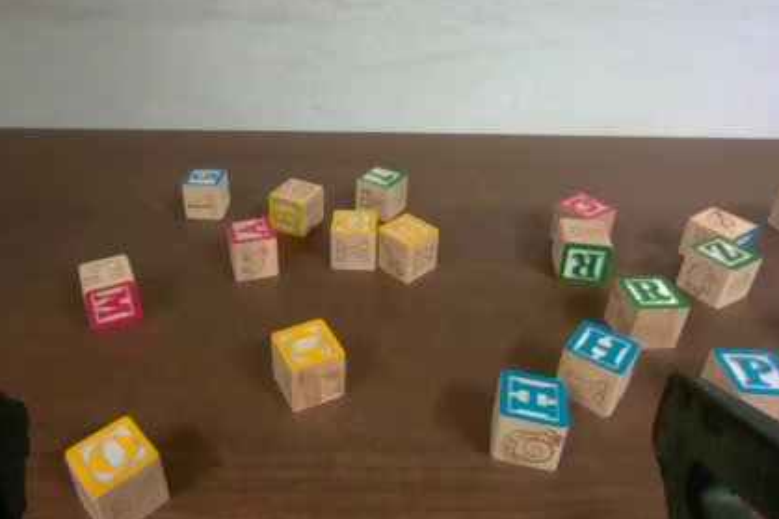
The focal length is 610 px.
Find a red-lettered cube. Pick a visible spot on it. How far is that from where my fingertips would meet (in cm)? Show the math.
Where the fingertips would meet: at (316, 421), depth ≈ 9.5 cm
Red-lettered cube: at (108, 281), depth ≈ 36.2 cm
Forward = object depth - fingertip depth = 36.2 - 9.5 = 26.7 cm
Right of the fingertips ≈ -12.7 cm
Down from the fingertips ≈ 1.1 cm
Distance = √(forward² + right² + down²) = √(26.7² + (-12.7)² + 1.1²) = 29.6 cm
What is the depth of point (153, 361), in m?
0.34
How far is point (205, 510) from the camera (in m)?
0.27
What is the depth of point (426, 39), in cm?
57.4
